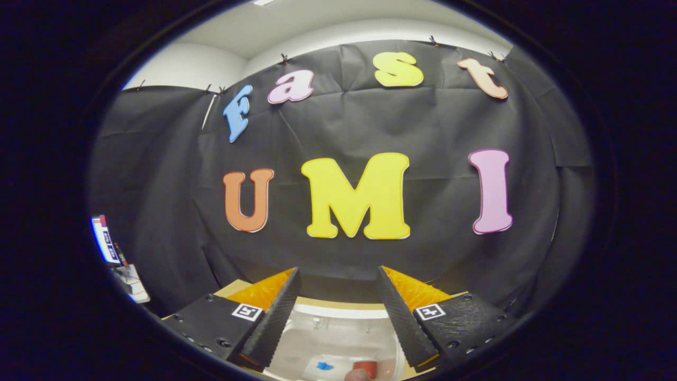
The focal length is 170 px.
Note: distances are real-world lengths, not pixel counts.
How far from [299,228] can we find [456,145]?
63.5 centimetres

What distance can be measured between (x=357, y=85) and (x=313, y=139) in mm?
299

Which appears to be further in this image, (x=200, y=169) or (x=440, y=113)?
(x=200, y=169)

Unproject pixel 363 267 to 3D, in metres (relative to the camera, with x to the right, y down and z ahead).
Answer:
(0.078, 0.279, 0.538)

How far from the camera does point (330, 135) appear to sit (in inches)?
21.55

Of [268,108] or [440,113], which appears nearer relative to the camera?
[440,113]

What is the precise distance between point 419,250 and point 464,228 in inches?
6.72

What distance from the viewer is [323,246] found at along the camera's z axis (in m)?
0.576

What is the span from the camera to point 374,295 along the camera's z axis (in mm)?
544

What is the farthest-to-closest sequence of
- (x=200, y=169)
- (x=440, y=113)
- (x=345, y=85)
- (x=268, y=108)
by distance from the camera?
1. (x=200, y=169)
2. (x=268, y=108)
3. (x=345, y=85)
4. (x=440, y=113)

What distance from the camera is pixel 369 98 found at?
500 millimetres

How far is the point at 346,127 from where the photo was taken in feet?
1.744

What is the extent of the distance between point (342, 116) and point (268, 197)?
44.6 cm

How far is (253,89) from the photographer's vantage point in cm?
65.8

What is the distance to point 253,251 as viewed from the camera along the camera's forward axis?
0.657 metres

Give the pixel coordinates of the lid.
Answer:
(338, 333)

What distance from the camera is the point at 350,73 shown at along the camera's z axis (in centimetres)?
50.6

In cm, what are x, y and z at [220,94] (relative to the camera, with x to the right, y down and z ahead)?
(-87.5, -83.7, 75.2)
